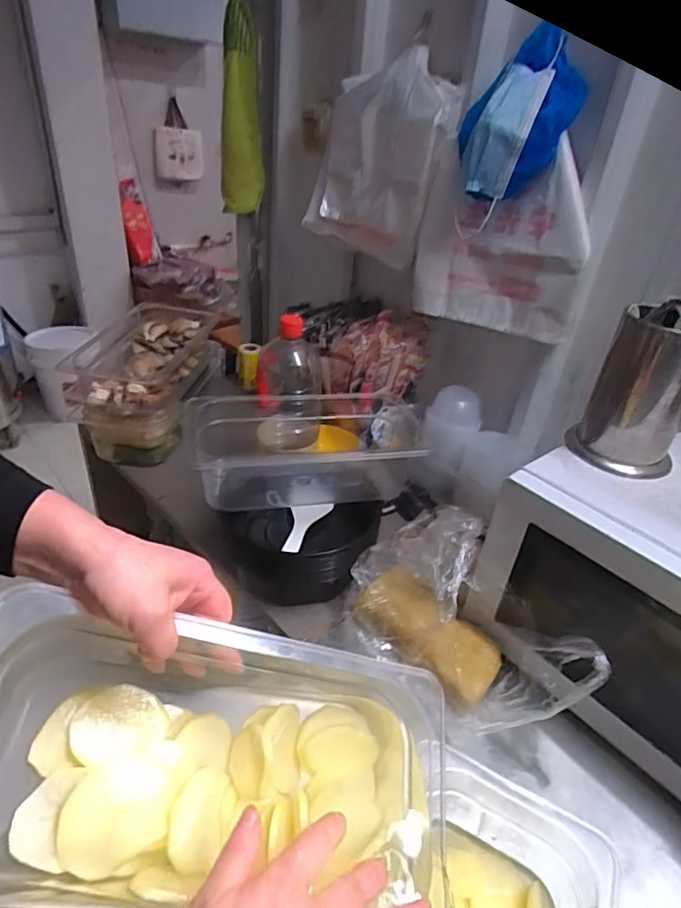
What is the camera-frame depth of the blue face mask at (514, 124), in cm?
76.4
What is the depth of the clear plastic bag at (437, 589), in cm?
61.0
